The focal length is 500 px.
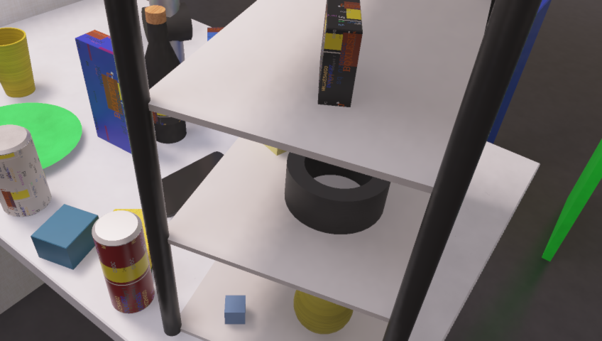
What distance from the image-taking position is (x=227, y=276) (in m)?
0.671

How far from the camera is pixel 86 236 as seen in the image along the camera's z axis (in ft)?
2.211

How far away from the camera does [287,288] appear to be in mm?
664

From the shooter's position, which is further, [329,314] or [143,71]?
[329,314]

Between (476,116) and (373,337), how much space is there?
0.401 meters

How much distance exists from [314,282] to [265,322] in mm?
176

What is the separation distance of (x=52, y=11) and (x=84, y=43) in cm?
59.9

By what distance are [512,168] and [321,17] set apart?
1.734 ft

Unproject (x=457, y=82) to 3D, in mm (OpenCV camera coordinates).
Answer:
(144, -81, 464)

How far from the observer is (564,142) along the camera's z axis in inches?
96.38

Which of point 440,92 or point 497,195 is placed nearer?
point 440,92

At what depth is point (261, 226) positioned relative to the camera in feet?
1.729

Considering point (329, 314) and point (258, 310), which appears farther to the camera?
point (258, 310)

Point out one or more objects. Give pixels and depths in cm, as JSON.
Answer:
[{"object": "box", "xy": [339, 52], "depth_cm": 38.6}, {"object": "can", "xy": [21, 173], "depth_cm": 68.4}, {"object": "cube", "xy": [235, 309], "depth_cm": 60.5}, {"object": "cup", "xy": [15, 63], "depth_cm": 90.9}]

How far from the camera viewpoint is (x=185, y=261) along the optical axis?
693 millimetres

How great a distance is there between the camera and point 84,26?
1.196 m

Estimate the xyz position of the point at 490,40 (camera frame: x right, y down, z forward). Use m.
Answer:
(0.101, -0.069, 0.269)

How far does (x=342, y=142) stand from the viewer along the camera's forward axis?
381 mm
